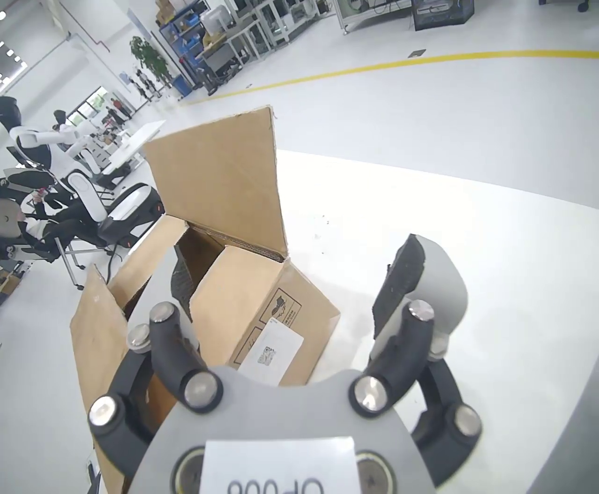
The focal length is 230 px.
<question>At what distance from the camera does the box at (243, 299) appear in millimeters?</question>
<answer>Around 197mm.</answer>
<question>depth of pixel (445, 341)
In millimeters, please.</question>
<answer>It's about 77mm away.</answer>
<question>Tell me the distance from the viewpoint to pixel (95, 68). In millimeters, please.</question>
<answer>Roughly 4651mm from the viewpoint.</answer>
